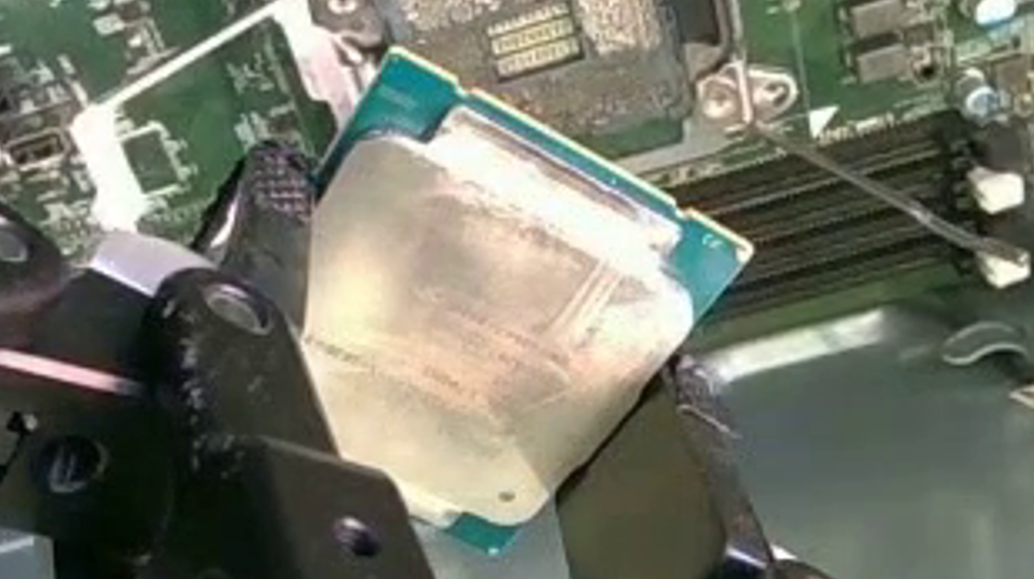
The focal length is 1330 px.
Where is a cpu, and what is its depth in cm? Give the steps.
Position in the image: (486, 326)
Opposite edges: (312, 223), (634, 407)
Size in the image = √((634 - 312)² + (407 - 223)²) = 371 px
True size ≈ 4.2 cm
Distance from the camera = focal length × true size / size in the image = 1330 × 4.2 / 371 = 15.1 cm
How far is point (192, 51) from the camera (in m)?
0.28
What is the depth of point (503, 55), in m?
0.28
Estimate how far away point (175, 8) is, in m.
0.28
